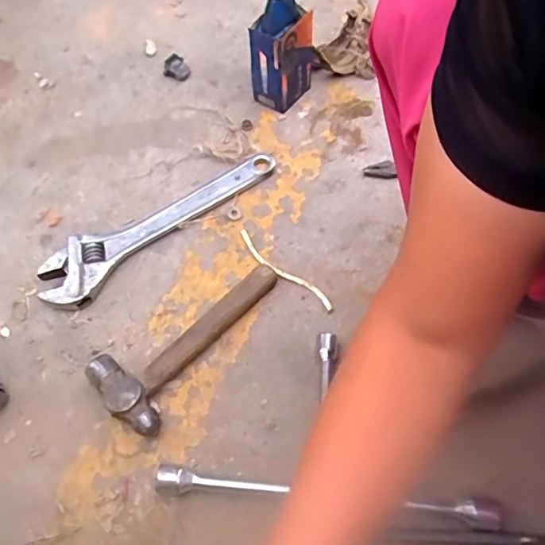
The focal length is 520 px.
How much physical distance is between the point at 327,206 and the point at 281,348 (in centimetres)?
22.0

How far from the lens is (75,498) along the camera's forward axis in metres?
0.55

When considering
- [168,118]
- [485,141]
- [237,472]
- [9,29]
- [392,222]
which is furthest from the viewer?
[9,29]

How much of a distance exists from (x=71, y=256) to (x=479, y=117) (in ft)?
1.79

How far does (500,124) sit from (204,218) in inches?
20.06

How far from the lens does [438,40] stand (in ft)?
1.05

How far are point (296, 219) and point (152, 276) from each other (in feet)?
0.68

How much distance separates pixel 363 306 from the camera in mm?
650

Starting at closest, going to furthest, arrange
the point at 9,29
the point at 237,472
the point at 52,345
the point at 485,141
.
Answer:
the point at 485,141
the point at 237,472
the point at 52,345
the point at 9,29

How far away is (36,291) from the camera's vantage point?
674 mm

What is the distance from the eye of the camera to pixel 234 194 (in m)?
0.73

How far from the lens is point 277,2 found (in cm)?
70.6

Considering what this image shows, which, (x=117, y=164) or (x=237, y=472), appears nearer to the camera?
(x=237, y=472)

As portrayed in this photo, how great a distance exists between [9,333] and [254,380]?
31.5 centimetres

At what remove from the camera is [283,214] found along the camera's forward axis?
0.72 meters

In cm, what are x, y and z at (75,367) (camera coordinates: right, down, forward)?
(-23.6, 11.4, 62.4)

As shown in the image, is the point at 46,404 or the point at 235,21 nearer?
the point at 46,404

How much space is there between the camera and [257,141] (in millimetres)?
786

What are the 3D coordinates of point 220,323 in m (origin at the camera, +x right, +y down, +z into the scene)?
(-0.062, 0.061, 0.624)

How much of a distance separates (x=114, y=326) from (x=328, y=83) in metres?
0.51

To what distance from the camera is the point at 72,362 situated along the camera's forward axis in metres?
0.63

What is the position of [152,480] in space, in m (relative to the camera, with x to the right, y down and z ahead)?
(-0.127, 0.219, 0.550)
